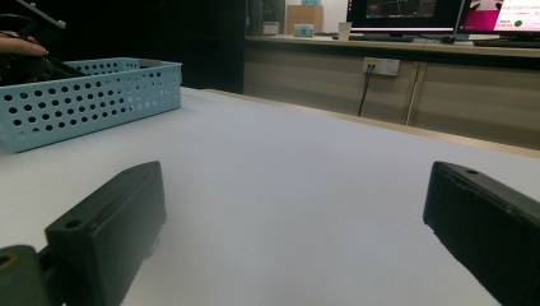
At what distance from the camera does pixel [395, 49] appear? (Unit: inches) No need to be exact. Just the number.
51
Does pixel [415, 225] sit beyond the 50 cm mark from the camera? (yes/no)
No.
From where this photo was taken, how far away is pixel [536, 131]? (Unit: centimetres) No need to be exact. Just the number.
119
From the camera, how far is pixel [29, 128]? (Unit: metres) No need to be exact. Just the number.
0.35
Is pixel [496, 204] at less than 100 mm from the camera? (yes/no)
Yes.
